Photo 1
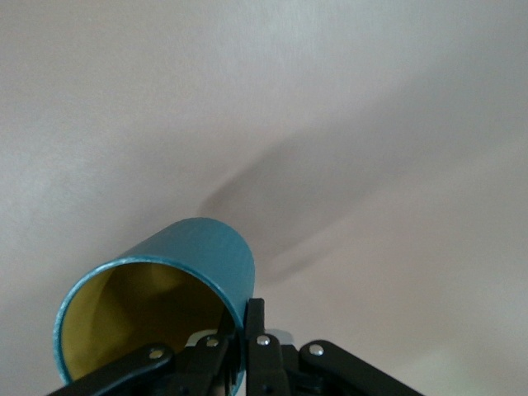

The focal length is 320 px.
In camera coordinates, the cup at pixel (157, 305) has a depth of 19.5 centimeters.
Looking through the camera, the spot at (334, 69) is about 23.6 centimeters away.
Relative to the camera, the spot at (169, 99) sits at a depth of 23.1 centimeters.
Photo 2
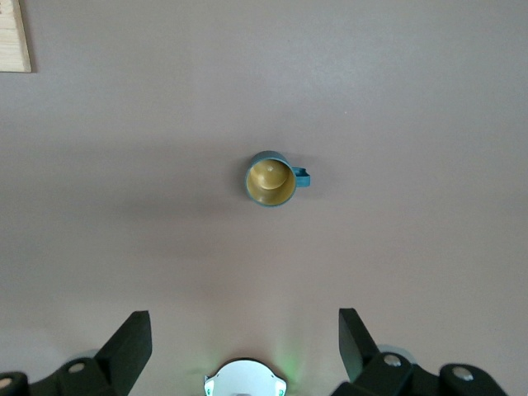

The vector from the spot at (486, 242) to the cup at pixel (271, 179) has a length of 45.6 centimeters.
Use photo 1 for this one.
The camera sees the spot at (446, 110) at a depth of 25.3 centimeters.
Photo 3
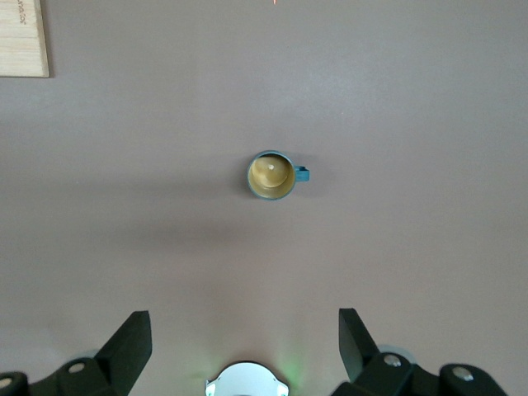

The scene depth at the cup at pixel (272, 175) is 60.7 centimeters.
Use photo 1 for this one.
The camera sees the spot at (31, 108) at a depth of 22.4 centimeters.
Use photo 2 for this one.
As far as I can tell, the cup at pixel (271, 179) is 58.5 centimeters from the camera.
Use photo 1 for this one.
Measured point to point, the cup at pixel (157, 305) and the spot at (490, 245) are 29.5 centimeters apart.
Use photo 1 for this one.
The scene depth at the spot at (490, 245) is 29.7 centimeters.
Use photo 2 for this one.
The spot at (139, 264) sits 65.6 centimeters from the camera.
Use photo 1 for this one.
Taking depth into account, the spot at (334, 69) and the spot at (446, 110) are 9.8 centimeters apart.
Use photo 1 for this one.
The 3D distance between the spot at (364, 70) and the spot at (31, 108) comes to 24.3 centimeters.
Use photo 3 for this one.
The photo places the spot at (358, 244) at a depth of 65.3 centimeters.
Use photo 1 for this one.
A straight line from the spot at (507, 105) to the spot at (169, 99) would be 26.8 centimeters long.
